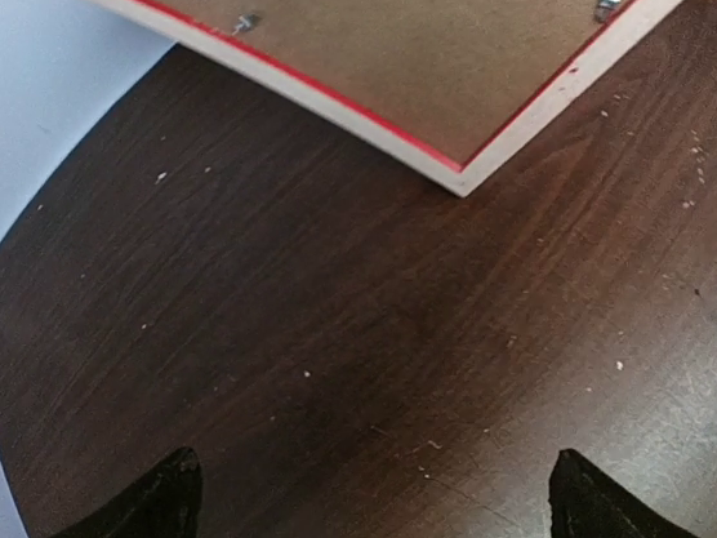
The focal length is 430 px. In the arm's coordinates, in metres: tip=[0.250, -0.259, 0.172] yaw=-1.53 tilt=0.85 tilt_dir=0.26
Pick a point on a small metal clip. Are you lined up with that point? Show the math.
Small metal clip: pixel (609, 1)
Going straight down, the gripper lands at: (442, 448)
Gap right in the picture ≈ 0.104 m
Gap up in the picture ≈ 0.180 m
Picture right, in the arm's axes = (cos(yaw), sin(yaw)) = (cos(-1.53), sin(-1.53)) = (0.041, -0.999)
Picture up, in the arm's axes = (-sin(yaw), cos(yaw)) = (0.999, 0.041)
Move = gap right * picture right + gap up * picture up = 0.104 * (0.041, -0.999) + 0.180 * (0.999, 0.041) = (0.184, -0.097) m
Target = tip + move = (0.250, -0.259) + (0.184, -0.097) = (0.434, -0.356) m
Distance to move = sqrt(0.184^2 + (-0.097)^2) = 0.208 m
Lined up (within 0.02 m)? 0.208 >= 0.02, so no
